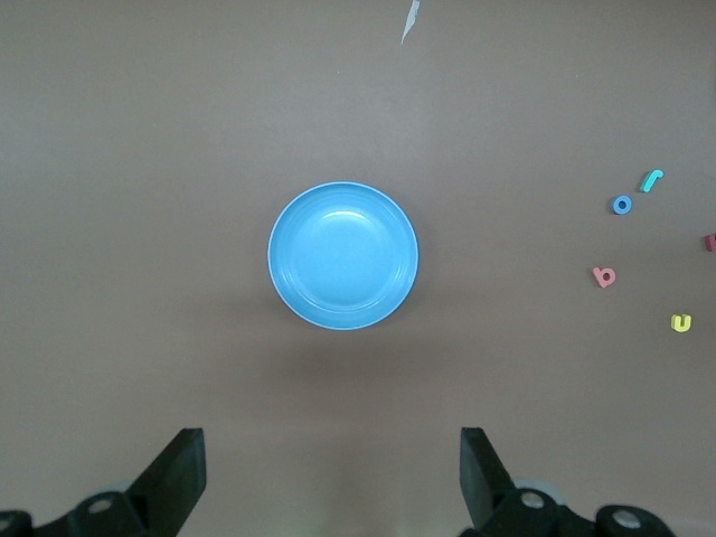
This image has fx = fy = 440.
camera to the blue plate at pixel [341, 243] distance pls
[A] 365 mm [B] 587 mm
[B] 587 mm
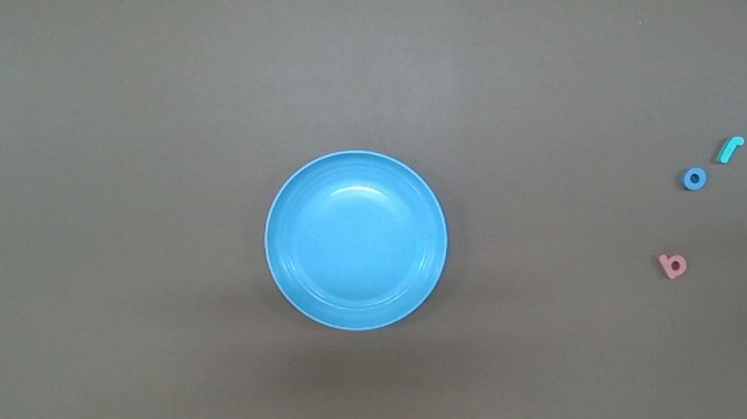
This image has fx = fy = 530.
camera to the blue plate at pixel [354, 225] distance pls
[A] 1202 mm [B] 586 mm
[B] 586 mm
